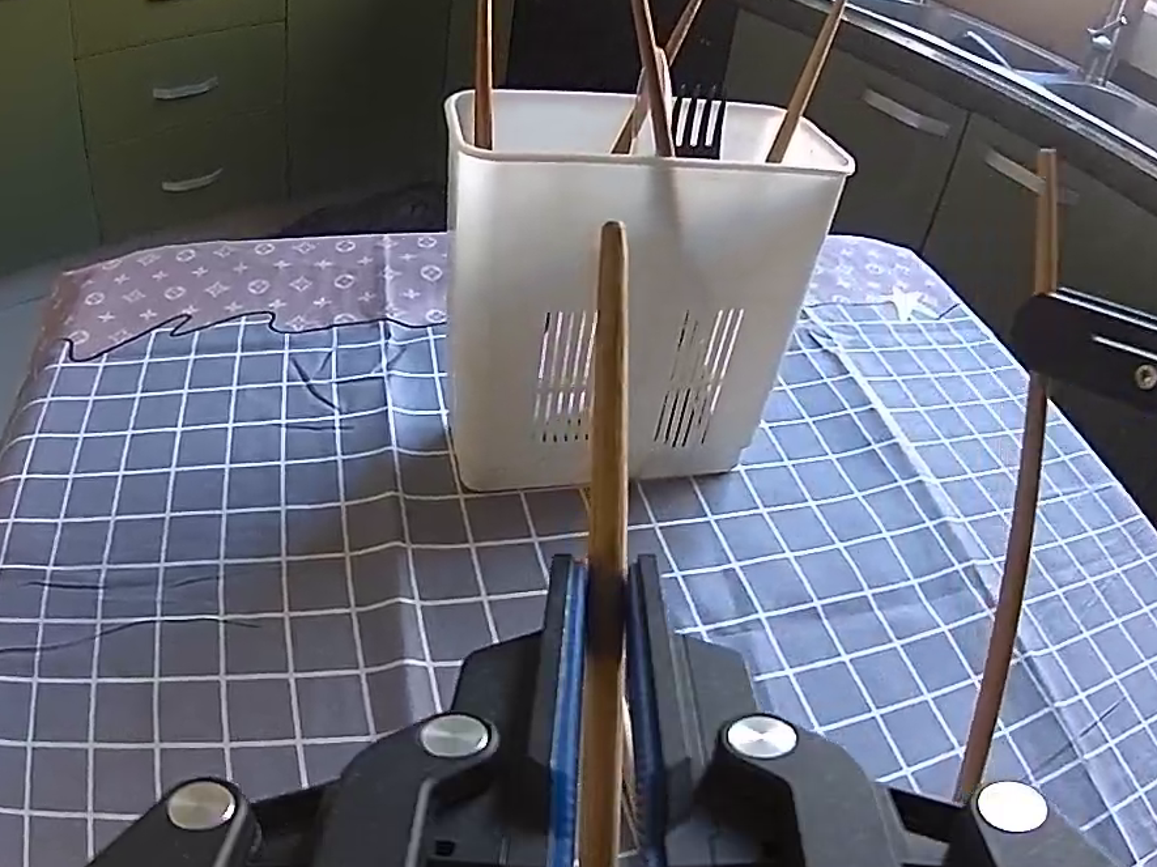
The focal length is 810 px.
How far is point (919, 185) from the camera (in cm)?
92.2
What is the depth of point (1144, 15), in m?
1.02
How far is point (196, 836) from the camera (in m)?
0.06
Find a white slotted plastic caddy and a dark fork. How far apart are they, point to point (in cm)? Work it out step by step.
White slotted plastic caddy: at (726, 233), depth ≈ 27.8 cm
Dark fork: at (697, 115), depth ≈ 31.0 cm
Gap in the image plane ≈ 5.5 cm
Depth gap = 31.0 − 27.8 = 3.2 cm
Straight-line distance = √(gap in the image plane² + depth gap²) = √(5.5² + 3.2²) = 6.4 cm
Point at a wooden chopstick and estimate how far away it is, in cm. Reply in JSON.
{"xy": [813, 68], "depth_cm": 30.2}
